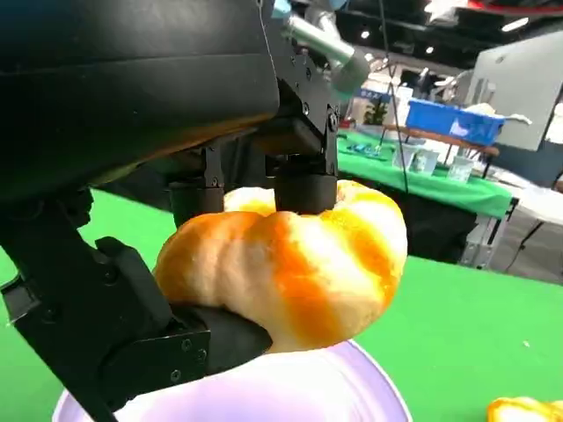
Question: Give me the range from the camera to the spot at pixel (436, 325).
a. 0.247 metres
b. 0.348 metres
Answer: b.

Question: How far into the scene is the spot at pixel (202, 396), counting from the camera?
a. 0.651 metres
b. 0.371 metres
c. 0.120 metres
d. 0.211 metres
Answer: d.

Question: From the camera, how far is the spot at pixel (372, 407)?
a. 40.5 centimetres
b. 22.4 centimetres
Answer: b.

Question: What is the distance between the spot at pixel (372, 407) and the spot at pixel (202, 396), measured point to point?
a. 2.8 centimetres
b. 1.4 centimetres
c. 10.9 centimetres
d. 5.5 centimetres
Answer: c.

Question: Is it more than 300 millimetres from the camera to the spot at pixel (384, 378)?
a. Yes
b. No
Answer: b.

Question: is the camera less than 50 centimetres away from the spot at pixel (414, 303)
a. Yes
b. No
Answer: a.

